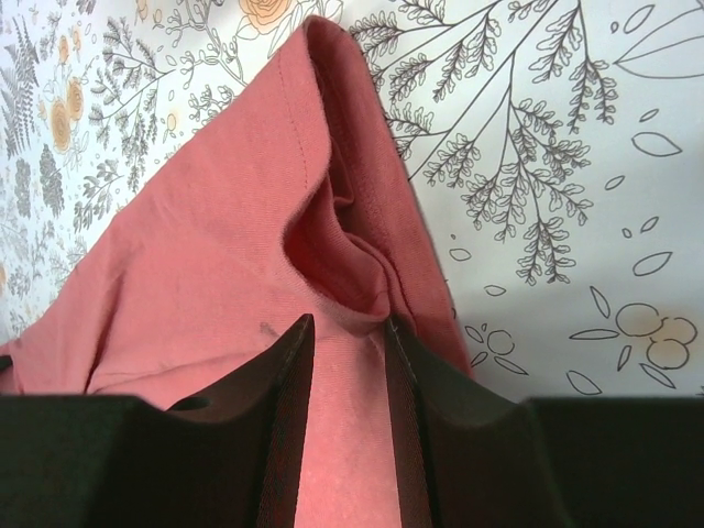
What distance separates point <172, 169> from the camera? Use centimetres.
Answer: 21.3 centimetres, roughly.
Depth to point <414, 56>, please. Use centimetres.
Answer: That's 13.4 centimetres.
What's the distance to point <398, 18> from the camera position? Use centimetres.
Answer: The camera is 13.5 centimetres from point <398, 18>.
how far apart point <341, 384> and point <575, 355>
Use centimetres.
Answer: About 8.9 centimetres apart.
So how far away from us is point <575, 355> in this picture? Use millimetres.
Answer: Point <575, 355> sits about 116 millimetres away.
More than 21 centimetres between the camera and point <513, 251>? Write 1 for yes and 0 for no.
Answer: 0
